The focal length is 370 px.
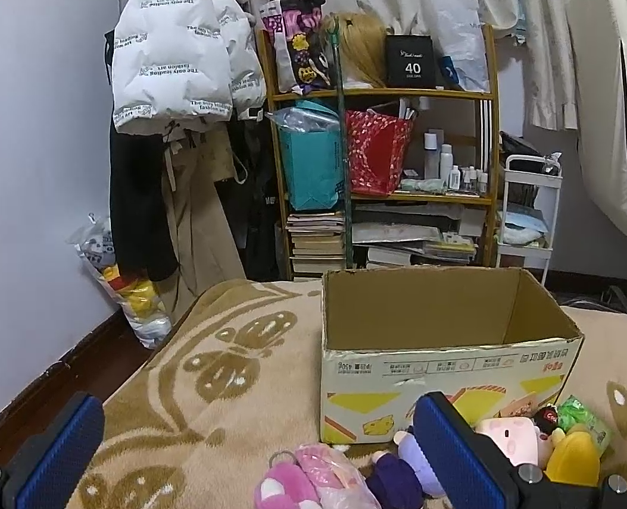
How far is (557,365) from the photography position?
10.67 inches

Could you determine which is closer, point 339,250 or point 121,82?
point 121,82

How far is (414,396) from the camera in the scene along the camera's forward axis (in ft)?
0.93

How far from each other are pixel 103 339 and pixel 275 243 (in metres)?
0.71

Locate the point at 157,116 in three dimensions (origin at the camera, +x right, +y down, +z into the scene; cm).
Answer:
(-33.5, -31.8, 72.7)

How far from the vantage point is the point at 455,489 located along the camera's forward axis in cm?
7.3

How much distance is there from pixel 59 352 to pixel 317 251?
922 millimetres

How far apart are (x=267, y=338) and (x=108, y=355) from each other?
972mm

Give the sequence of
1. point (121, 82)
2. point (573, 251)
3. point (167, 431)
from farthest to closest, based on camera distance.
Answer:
1. point (573, 251)
2. point (121, 82)
3. point (167, 431)

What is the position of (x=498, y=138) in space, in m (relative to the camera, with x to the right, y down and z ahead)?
(0.551, -0.345, 0.946)

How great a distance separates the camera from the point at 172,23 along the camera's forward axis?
0.71 meters

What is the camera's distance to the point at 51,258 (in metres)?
0.92

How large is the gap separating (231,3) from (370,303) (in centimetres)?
94.5

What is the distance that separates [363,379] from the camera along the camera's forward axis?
10.78 inches

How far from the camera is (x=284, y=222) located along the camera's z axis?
118.9cm

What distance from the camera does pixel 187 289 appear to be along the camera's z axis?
1.16 metres

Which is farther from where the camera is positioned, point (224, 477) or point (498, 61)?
point (498, 61)
